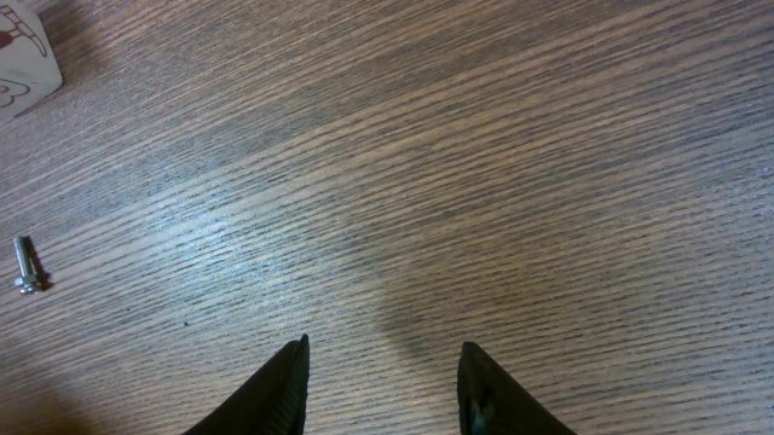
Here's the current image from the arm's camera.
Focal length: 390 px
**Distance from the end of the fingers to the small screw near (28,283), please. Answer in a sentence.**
Measured at the fingertips, my distance to the small screw near (28,283) is 0.147 m.

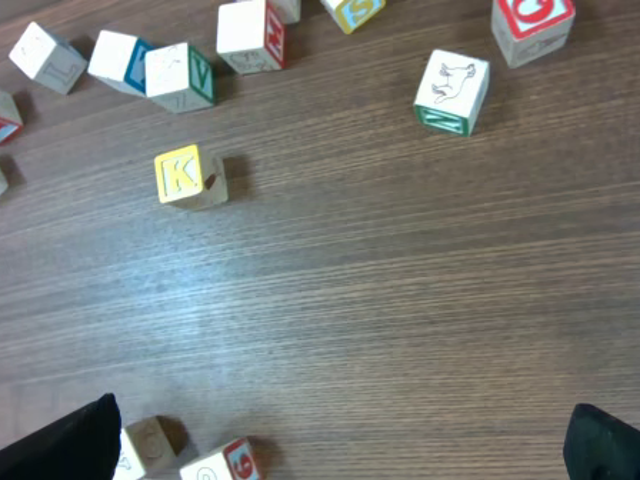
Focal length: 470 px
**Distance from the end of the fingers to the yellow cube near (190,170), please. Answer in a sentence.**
Measured at the fingertips, my distance to the yellow cube near (190,170) is 0.213 m.

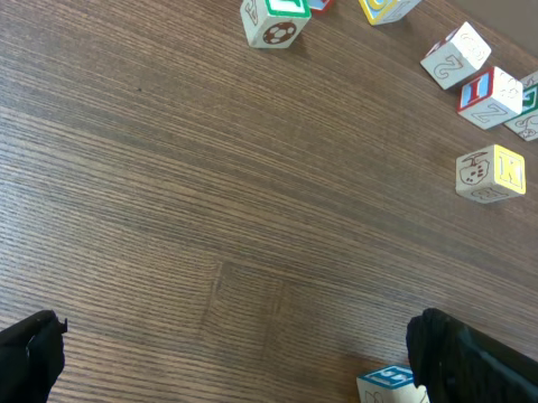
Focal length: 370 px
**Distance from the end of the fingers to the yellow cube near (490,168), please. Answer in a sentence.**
Measured at the fingertips, my distance to the yellow cube near (490,168) is 0.238 m.

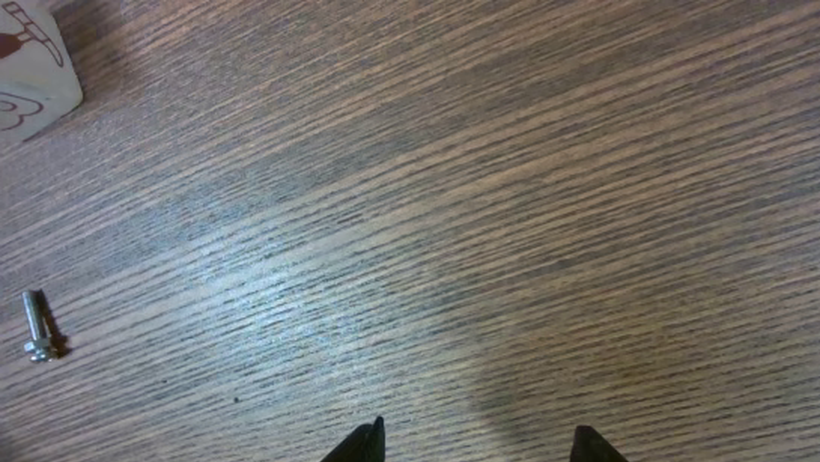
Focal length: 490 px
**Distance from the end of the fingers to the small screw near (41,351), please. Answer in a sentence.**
Measured at the fingertips, my distance to the small screw near (41,351) is 0.144 m.

